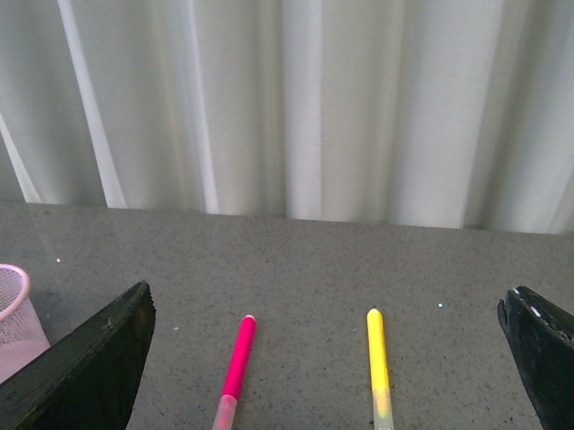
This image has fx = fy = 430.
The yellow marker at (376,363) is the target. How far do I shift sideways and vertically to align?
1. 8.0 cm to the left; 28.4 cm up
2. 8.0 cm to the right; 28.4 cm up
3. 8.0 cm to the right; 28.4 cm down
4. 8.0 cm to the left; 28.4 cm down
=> 3
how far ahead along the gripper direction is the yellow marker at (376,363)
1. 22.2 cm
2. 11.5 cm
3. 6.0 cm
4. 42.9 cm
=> 1
